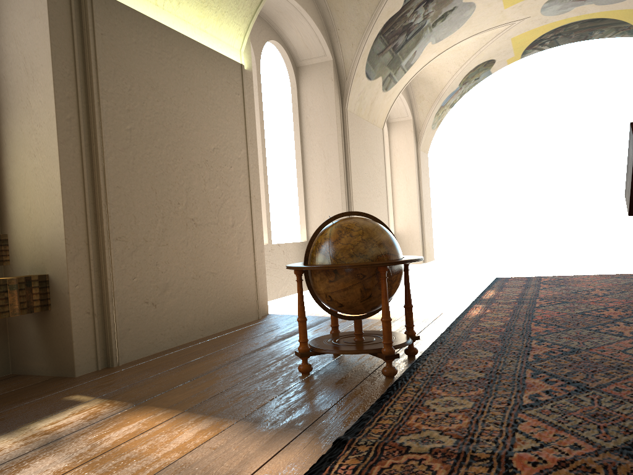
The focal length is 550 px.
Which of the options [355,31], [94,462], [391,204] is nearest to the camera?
[94,462]

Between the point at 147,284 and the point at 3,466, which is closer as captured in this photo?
the point at 3,466

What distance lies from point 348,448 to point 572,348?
3.03 m

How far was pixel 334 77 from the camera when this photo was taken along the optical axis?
494 inches

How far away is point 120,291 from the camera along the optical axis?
5899mm

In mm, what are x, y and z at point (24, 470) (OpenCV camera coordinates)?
(-1673, 1270, 3139)

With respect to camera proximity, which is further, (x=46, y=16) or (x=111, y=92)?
(x=111, y=92)

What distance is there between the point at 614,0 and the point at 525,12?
8.28ft

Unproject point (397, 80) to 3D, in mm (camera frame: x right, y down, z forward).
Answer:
(2242, -4641, 15114)

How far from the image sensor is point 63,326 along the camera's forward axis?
5434mm

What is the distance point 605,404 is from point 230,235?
555 centimetres

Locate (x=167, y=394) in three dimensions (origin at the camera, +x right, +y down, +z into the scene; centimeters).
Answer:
(-124, 121, 456)

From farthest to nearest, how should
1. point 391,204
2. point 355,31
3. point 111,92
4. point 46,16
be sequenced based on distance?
point 391,204 > point 355,31 > point 111,92 > point 46,16

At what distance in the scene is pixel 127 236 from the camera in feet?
19.8

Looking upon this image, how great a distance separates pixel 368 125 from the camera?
47.6 ft

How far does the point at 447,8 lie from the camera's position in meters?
13.7

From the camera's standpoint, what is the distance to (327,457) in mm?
2964

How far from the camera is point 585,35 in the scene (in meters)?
18.7

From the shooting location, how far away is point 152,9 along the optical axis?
6.63m

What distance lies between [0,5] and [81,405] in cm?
413

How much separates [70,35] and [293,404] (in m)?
4.33

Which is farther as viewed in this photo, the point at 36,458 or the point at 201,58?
the point at 201,58

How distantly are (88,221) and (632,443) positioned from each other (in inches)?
198
